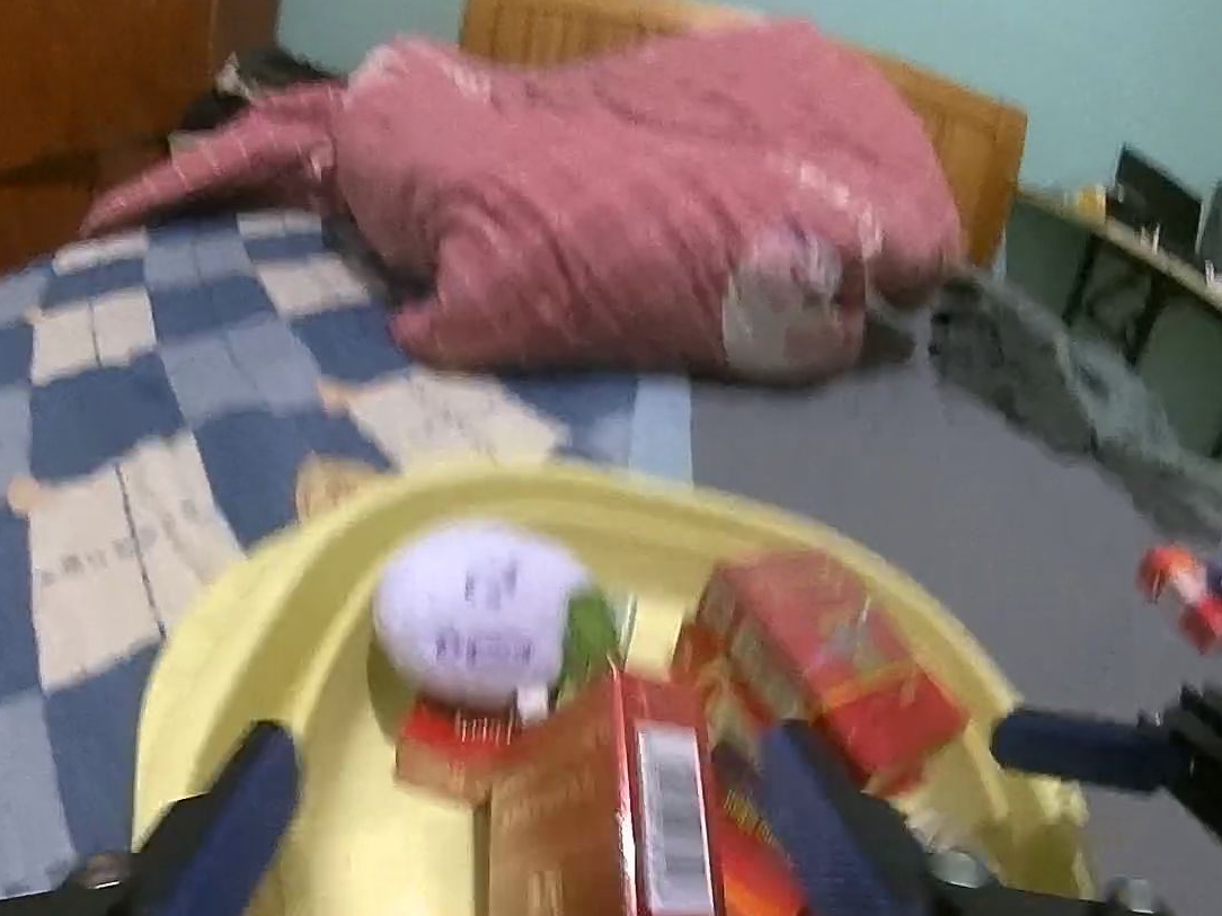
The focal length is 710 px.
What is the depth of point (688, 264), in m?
0.384
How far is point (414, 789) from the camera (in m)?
0.175
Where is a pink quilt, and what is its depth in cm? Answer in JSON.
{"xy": [632, 199], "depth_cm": 37.4}
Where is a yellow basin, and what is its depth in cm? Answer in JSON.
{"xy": [205, 673], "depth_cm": 15.4}
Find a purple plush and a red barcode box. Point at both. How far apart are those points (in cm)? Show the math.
Purple plush: at (474, 617), depth ≈ 16.5 cm
Red barcode box: at (632, 898), depth ≈ 10.9 cm
Gap in the image plane ≈ 5.3 cm
Depth gap = 16.5 − 10.9 = 5.6 cm
Total distance = √(gap in the image plane² + depth gap²) = √(5.3² + 5.6²) = 7.7 cm
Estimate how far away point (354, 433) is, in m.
0.328
